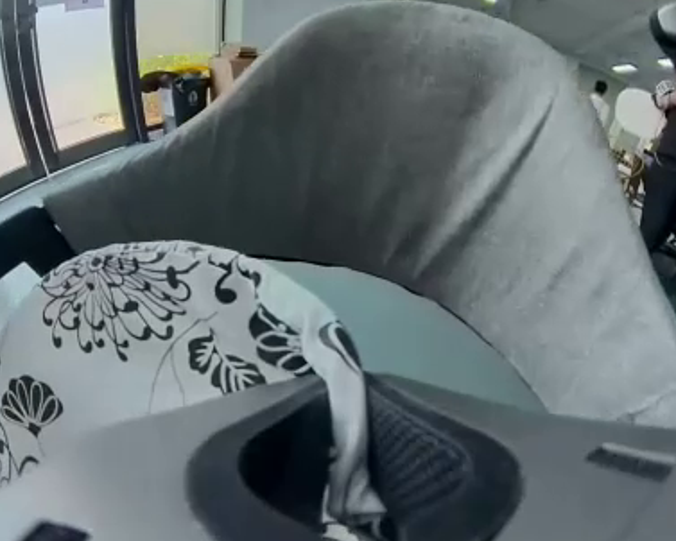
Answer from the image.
depth to the spot at pixel (187, 72): 166.2 centimetres
the spot at pixel (459, 167) depth: 20.8 centimetres
real distance the spot at pixel (187, 72) to the spot at pixel (445, 45): 239.2 centimetres
the spot at pixel (424, 135) distance to camera: 21.0 centimetres
